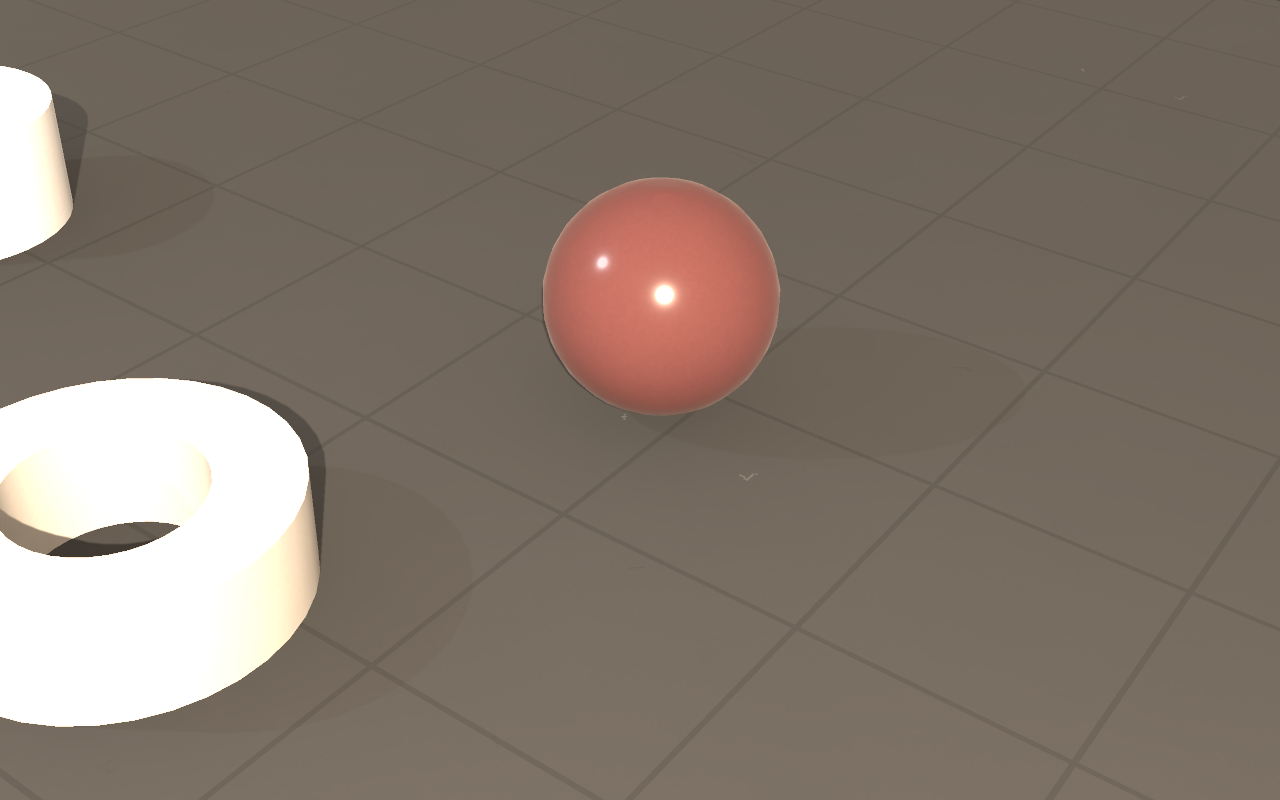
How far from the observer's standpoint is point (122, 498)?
262 millimetres

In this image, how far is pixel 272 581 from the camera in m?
0.234

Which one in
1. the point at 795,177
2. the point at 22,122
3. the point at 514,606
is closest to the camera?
the point at 514,606

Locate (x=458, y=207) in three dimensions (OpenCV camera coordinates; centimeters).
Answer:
(-4.1, -4.4, 36.1)

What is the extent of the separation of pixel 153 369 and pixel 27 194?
0.201 ft

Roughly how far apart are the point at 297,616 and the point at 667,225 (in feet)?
0.290

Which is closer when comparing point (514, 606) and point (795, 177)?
point (514, 606)

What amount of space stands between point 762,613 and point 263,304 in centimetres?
13.2

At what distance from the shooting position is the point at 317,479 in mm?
276

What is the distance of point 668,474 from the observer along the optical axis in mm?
280

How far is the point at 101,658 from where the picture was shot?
0.724 feet

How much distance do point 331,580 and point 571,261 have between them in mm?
68

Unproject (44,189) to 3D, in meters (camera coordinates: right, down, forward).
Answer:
(-0.127, -0.045, 0.340)

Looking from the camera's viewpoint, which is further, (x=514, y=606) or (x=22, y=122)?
(x=22, y=122)

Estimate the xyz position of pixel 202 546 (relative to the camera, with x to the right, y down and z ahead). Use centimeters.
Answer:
(-6.3, 2.1, 23.1)

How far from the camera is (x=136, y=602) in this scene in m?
0.221

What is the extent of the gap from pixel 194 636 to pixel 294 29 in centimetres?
26.3

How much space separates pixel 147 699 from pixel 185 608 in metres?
0.016

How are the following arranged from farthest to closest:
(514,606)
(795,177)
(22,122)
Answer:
1. (795,177)
2. (22,122)
3. (514,606)

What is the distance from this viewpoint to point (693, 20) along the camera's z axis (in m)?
0.459

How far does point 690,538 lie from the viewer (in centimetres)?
26.5

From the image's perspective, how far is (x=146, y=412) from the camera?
258mm
